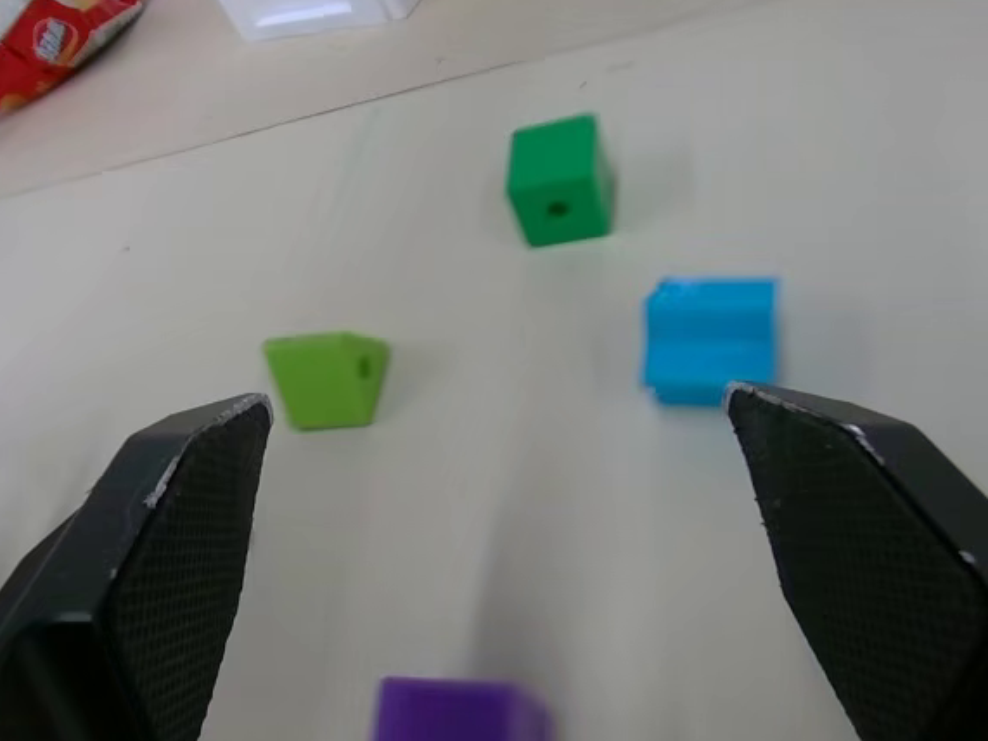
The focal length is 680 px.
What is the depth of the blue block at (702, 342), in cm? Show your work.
Physical size ≈ 2.9 cm
Edge pixels: (646, 342), (776, 342)
Size in the image = 776 - 646 = 130 px
Depth = focal length * physical size / size in the image = 680 * 2.9 / 130 = 15.2 cm
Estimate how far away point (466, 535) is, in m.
0.180
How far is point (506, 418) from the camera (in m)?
0.197
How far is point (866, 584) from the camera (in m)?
0.070
